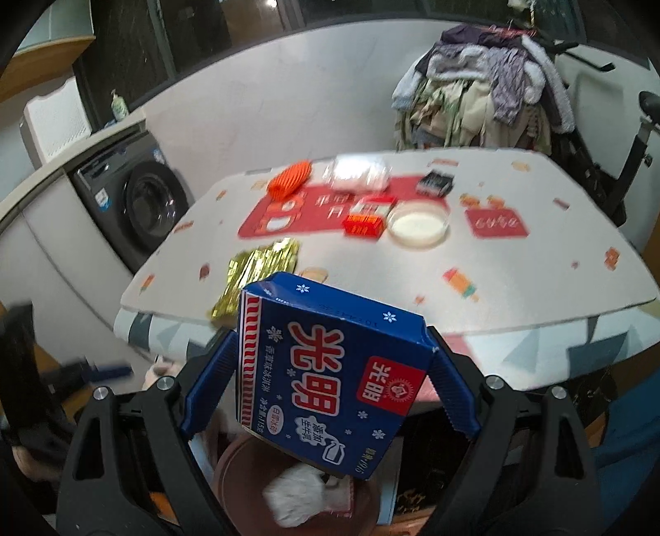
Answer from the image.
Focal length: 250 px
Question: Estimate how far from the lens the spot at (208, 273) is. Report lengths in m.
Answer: 0.390 m.

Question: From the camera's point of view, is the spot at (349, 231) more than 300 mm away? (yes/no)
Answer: Yes.

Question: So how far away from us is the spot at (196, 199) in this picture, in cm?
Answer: 134.0 cm.

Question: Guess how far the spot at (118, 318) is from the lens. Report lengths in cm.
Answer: 37.5 cm.

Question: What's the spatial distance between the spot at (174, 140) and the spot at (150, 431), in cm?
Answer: 149.6 cm.

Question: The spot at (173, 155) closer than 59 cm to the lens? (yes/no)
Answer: No.

